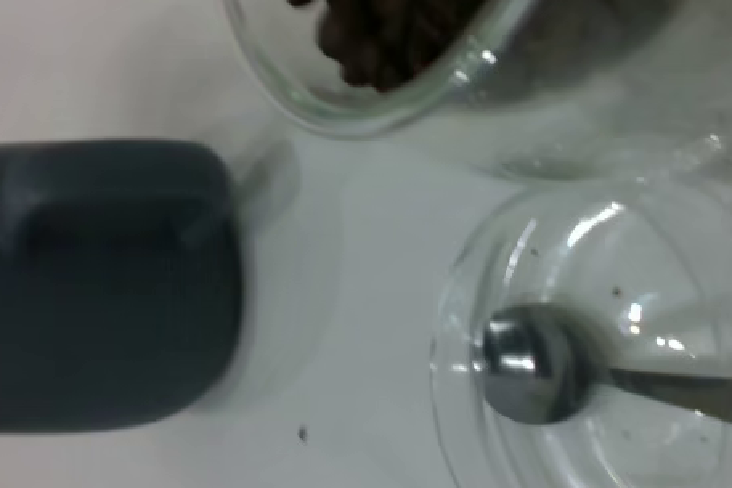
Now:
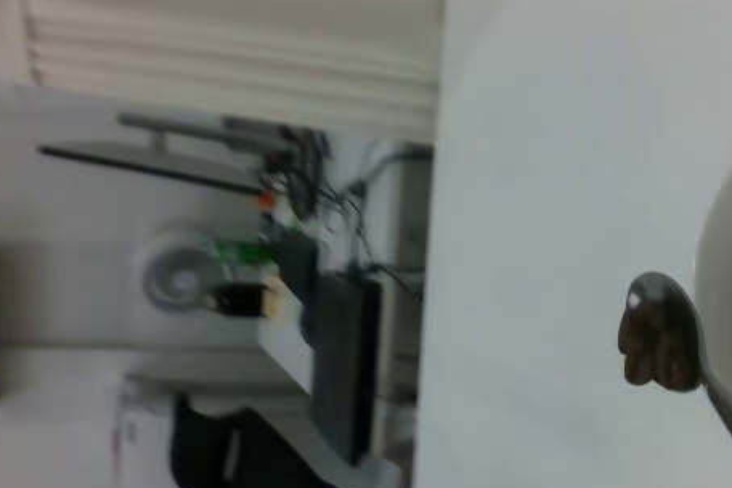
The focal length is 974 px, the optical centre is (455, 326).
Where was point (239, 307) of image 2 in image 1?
out of view
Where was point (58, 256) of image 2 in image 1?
out of view
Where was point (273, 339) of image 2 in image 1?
out of view
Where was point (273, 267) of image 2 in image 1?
out of view
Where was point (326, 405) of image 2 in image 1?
out of view
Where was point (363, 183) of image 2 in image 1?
out of view
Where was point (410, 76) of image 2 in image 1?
out of view
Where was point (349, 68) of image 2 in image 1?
out of view
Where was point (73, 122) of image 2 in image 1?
out of view
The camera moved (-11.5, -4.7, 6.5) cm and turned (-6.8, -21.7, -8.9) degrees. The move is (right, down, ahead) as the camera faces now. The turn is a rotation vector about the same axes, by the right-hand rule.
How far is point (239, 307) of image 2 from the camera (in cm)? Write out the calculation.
Same point in image 1: out of view, so can't triangulate
Depth by eye ≈ 225.1 cm
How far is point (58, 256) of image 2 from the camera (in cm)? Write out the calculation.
Same point in image 1: out of view, so can't triangulate
Depth by eye ≈ 234.0 cm
